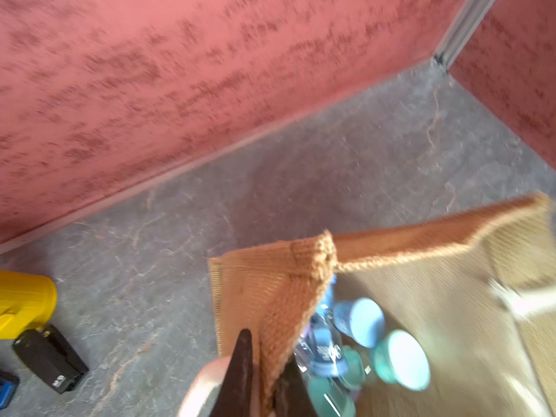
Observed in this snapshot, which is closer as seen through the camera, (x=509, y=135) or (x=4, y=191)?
(x=4, y=191)

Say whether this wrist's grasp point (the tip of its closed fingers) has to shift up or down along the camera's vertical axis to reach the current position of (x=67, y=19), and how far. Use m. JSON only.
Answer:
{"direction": "up", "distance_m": 0.233}

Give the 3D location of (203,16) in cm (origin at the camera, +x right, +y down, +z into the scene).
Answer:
(-9.4, -22.4, 28.4)

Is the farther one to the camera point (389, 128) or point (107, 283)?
point (389, 128)

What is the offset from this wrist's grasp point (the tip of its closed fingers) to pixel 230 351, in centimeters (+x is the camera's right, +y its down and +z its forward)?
(-2.7, 4.5, 7.3)

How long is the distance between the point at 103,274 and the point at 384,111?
2.006ft

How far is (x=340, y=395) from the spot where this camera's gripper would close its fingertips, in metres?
0.22

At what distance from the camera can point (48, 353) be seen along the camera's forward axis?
1.007 feet

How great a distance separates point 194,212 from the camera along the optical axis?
0.42 metres

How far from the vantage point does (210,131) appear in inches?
17.57

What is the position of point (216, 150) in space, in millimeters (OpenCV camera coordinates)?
(-129, -111, 475)

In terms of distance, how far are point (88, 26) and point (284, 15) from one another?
0.807 ft

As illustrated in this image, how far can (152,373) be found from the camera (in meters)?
0.33

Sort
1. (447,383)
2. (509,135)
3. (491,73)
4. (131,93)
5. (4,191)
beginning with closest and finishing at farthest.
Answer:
(447,383), (131,93), (4,191), (509,135), (491,73)

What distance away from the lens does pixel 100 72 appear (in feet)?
0.91

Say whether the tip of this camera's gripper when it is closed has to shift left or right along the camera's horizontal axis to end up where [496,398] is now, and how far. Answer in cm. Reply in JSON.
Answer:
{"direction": "right", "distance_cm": 18.9}

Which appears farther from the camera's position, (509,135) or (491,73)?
(491,73)

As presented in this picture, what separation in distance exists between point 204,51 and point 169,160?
0.698 ft

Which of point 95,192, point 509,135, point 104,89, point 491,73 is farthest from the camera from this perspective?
point 491,73

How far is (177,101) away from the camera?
1.178ft

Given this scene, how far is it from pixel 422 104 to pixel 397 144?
11.4cm

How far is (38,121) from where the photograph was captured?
0.28 meters

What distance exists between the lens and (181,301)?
0.37 meters

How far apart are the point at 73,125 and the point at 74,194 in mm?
162

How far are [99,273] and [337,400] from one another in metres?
0.40

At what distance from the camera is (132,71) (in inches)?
11.56

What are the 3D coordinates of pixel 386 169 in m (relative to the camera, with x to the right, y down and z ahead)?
(0.200, -0.068, 0.454)
